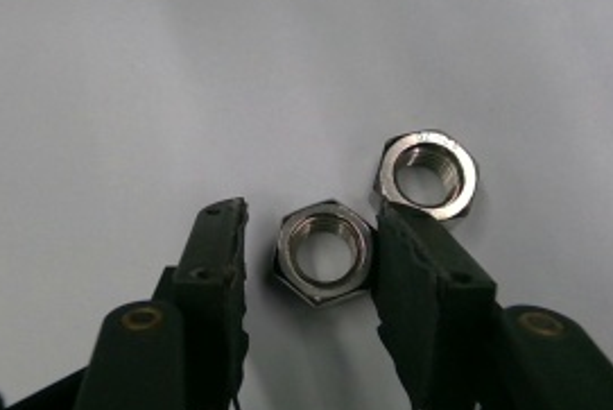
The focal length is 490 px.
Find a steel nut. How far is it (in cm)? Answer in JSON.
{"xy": [326, 218], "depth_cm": 10.5}
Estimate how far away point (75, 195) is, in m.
0.125
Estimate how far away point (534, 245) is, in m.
0.112
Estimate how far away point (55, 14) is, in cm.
14.2
